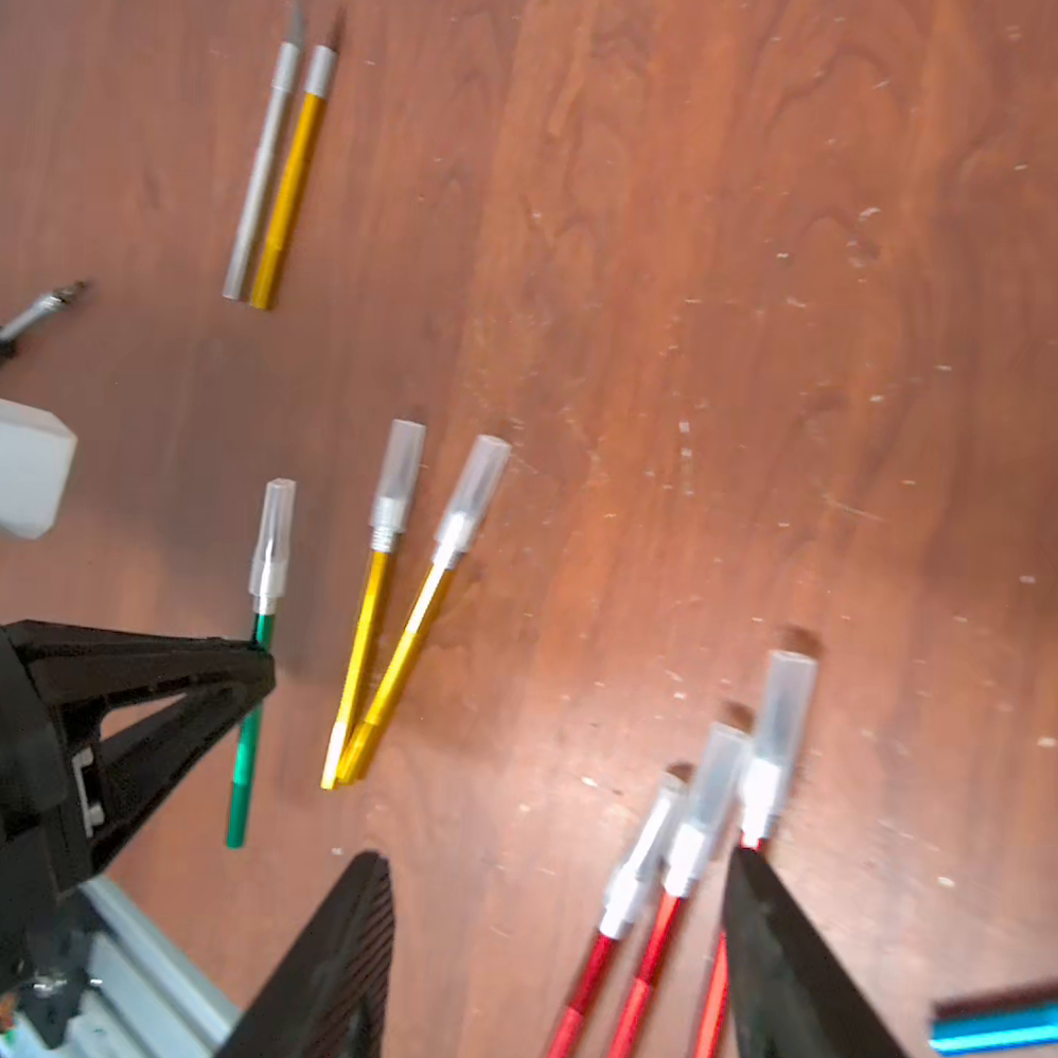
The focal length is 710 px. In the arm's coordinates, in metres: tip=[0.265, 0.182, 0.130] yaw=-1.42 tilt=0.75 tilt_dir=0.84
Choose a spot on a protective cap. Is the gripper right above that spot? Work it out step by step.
Protective cap: pixel (725, 757)
Where the gripper would land: (564, 895)
Error right in the picture ≈ -0.016 m, after correcting for the viewing angle (in raw pixels, the point is right of the landing spot)
Error up in the picture ≈ -0.010 m, after correcting for the viewing angle (in raw pixels, the point is above the landing spot)
Picture right, in the arm's axes = (cos(yaw), sin(yaw)) = (cos(-1.42), sin(-1.42)) = (0.150, -0.989)
Picture up, in the arm's axes = (-sin(yaw), cos(yaw)) = (0.989, 0.150)
Move = error right · picture right + error up · picture up = -0.016 · (0.150, -0.989) + (-0.010) · (0.989, 0.150) = (-0.012, 0.014) m
Target = tip + move = (0.265, 0.182) + (-0.012, 0.014) = (0.253, 0.196) m
Distance to move = √((-0.012)² + 0.014²) = 0.018 m
Lined up (within 0.02 m)? 0.018 < 0.02, so yes
